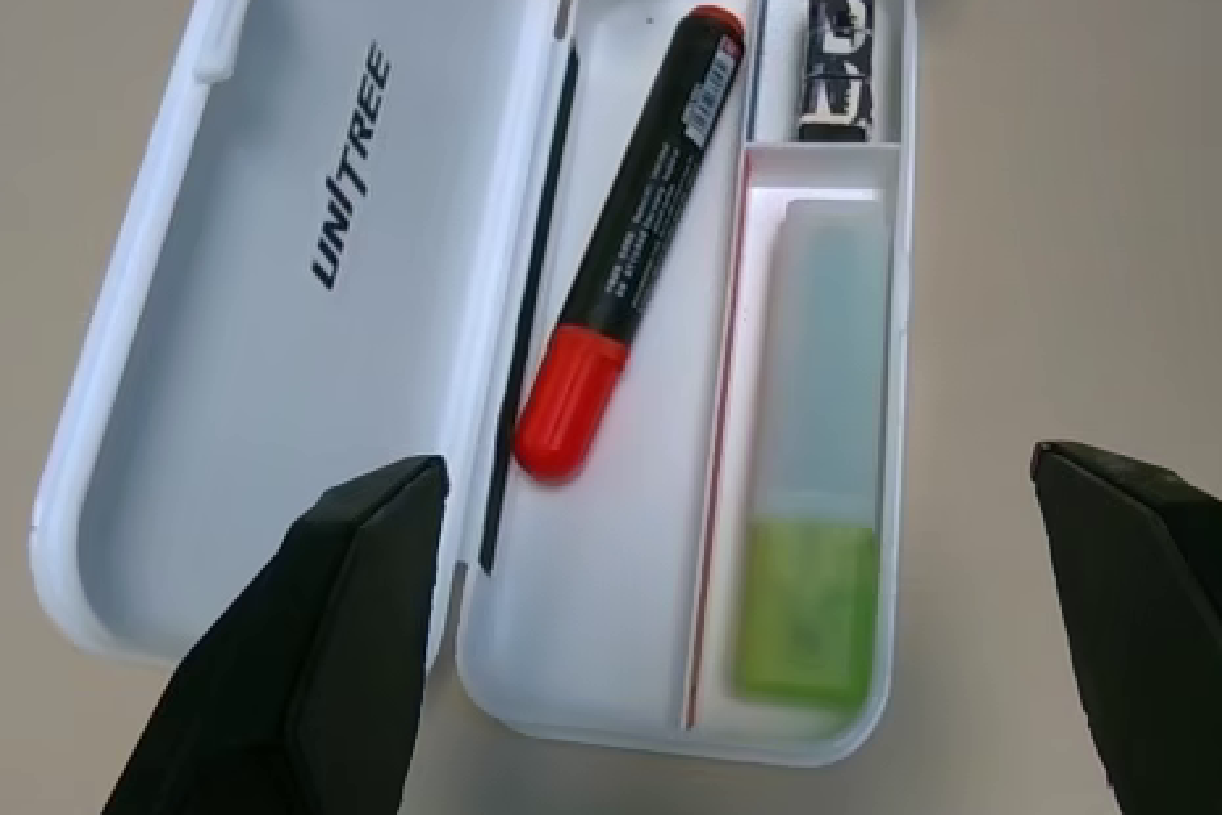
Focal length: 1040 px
Q1. Could you tell me the width of the red marker near x=613, y=287 in centimeters? Tell me briefly.
A1. Approximately 1.7 centimetres.

